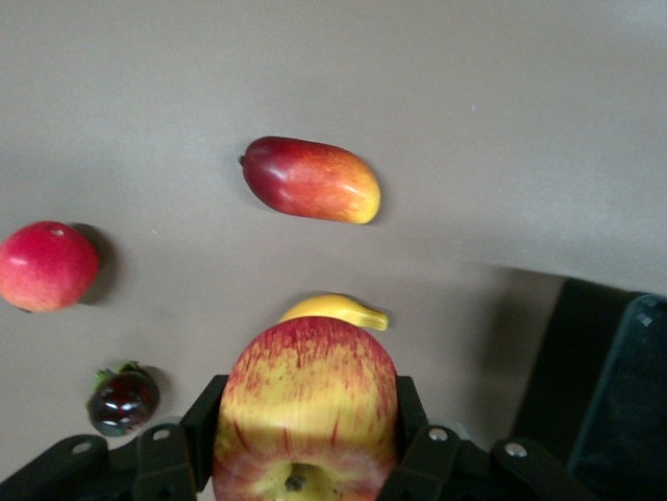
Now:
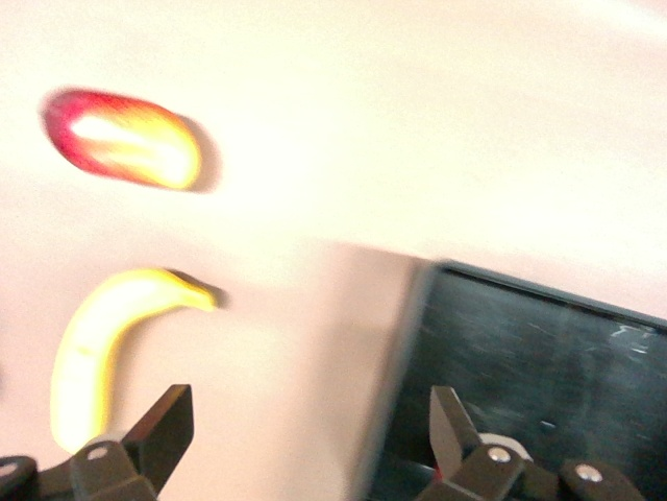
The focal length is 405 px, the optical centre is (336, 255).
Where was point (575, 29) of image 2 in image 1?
out of view
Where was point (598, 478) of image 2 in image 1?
on the gripper
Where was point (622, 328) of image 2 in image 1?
out of view
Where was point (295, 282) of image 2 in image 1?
[454, 301]
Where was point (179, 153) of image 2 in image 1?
[372, 195]
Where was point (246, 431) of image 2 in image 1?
hidden
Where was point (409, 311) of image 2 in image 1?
[554, 324]
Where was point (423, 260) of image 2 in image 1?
[568, 280]
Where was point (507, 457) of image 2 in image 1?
on the gripper
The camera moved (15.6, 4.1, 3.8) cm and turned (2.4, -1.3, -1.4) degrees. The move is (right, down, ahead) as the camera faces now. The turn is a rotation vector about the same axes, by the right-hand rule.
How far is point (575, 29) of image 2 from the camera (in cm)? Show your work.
In image 1: out of view, so can't triangulate
Depth ≈ 31.2 cm
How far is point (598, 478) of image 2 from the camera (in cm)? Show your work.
In image 1: it moves with the camera, so can't triangulate
Depth ≈ 9.3 cm
